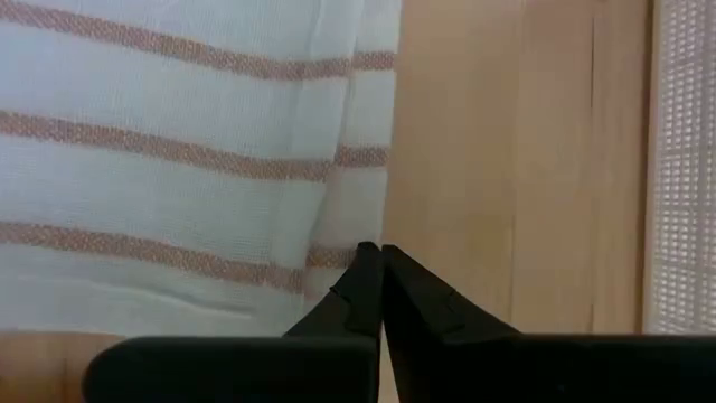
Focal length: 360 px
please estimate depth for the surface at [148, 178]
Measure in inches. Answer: I'd say 4.7 in.
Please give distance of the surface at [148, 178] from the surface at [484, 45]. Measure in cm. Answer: About 14.0 cm.
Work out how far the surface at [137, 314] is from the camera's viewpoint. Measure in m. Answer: It's about 0.118 m away.
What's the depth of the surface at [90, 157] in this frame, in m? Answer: Close to 0.114 m.
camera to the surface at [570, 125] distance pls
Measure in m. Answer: Maybe 0.165 m.
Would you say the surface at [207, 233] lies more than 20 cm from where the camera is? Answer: No.
